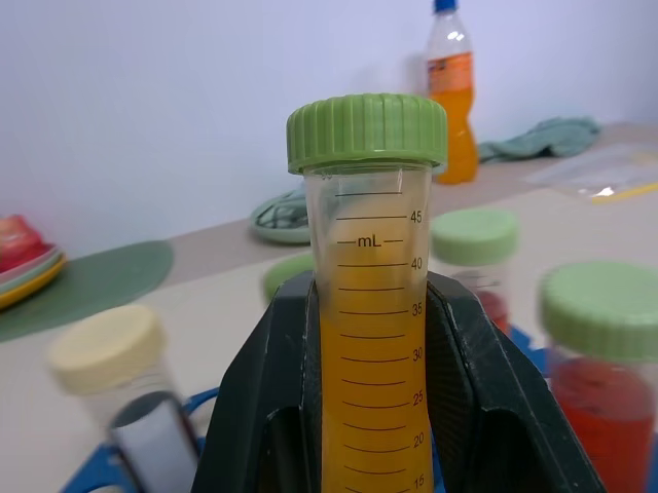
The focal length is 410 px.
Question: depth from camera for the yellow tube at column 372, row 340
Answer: 8.3 centimetres

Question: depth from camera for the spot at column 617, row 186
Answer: 46.4 centimetres

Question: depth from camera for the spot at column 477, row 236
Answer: 15.3 centimetres

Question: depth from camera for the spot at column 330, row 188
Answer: 8.1 centimetres

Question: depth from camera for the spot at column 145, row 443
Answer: 14.5 centimetres

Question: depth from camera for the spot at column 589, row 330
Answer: 10.1 centimetres

